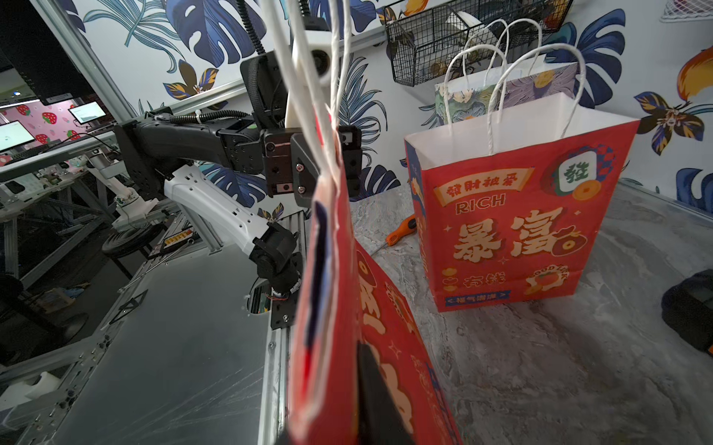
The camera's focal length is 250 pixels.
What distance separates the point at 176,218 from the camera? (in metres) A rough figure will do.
1.12 metres
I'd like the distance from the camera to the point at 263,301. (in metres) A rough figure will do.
0.57 metres
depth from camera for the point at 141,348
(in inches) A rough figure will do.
22 inches
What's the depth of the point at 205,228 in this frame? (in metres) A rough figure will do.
0.78 metres
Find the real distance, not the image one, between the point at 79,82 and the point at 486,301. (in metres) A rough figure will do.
1.06 metres
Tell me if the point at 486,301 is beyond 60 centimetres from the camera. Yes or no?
no
